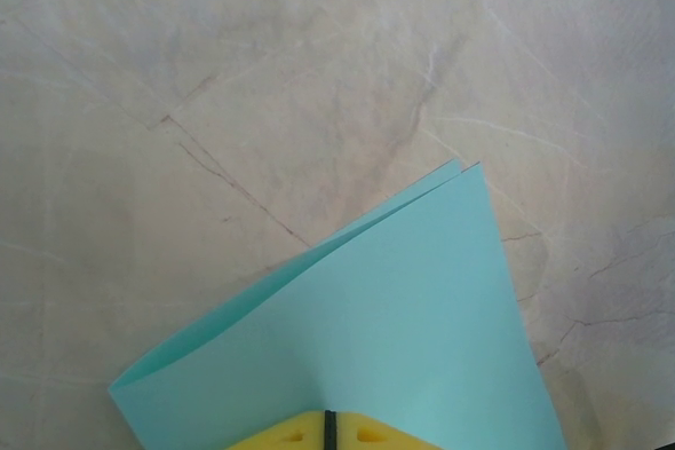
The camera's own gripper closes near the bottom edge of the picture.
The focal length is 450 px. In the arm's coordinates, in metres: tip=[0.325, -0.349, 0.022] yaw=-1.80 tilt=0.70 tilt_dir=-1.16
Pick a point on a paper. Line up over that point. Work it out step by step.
Paper: pixel (391, 324)
Spot straight below the gripper: (322, 432)
Error right in the image ≈ 0.018 m
Error up in the image ≈ 0.022 m
Image right, in the arm's axes = (cos(yaw), sin(yaw)) = (cos(-1.80), sin(-1.80)) = (-0.227, -0.974)
Image up, in the arm's axes = (-sin(yaw), cos(yaw)) = (0.974, -0.227)
Move = error right × image right + error up × image up = 0.018 × (-0.227, -0.974) + 0.022 × (0.974, -0.227) = (0.017, -0.023) m
New position = tip + move = (0.325, -0.349) + (0.017, -0.023) = (0.342, -0.372) m
Length of the move = √(0.017² + (-0.023)²) = 0.029 m
Lined up before the move (within 0.02 m)? 0.029 ≥ 0.02, so no
